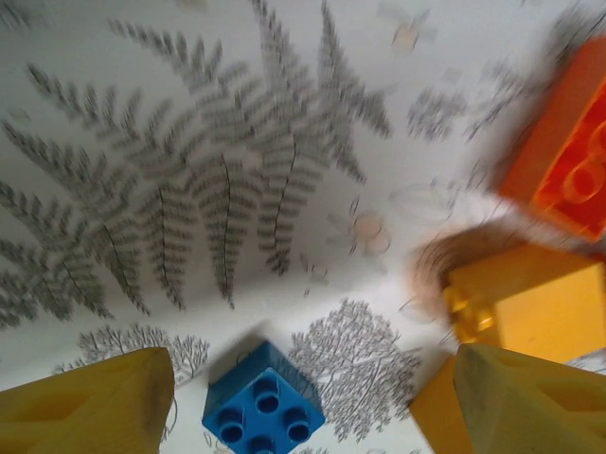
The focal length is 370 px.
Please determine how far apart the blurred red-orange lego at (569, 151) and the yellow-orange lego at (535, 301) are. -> About 52 mm.
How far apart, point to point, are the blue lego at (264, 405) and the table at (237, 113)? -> Approximately 101 mm.
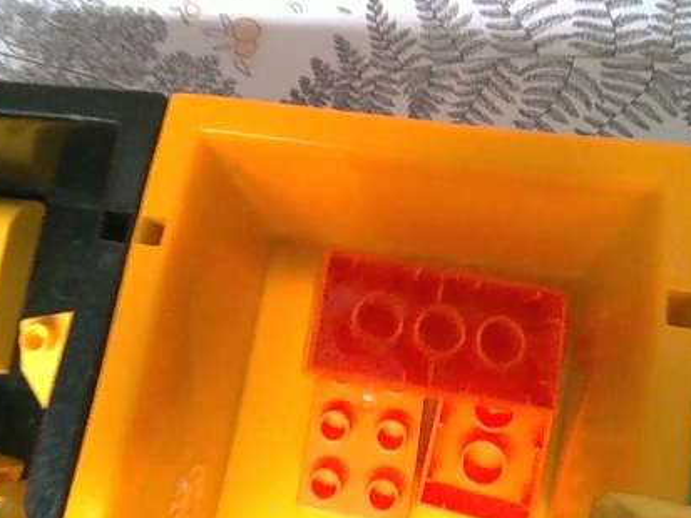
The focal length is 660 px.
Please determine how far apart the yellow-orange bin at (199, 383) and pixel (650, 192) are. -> About 115 mm.
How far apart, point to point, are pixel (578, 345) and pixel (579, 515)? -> Approximately 47 mm.
